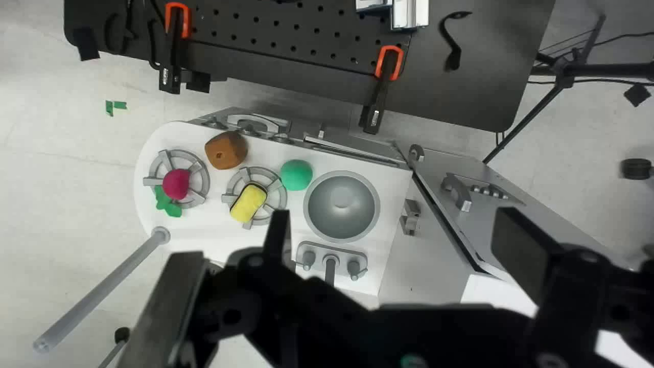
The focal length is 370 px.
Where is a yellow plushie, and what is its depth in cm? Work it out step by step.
Position in the image: (249, 202)
Opposite edges: (236, 220), (260, 186)
Span in the image = sqrt((260 - 236)^2 + (220 - 186)^2) = 42 px
Real span: about 8.6 cm
Distance from the camera = focal length * real span / span in the image = 370 * 8.6 / 42 = 75.8 cm
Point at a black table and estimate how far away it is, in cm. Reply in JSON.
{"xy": [306, 66], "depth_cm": 48.0}
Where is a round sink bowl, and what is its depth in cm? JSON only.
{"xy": [341, 224], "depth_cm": 81.6}
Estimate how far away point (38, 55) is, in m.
1.22
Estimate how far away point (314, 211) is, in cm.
80.8
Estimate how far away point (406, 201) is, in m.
0.74
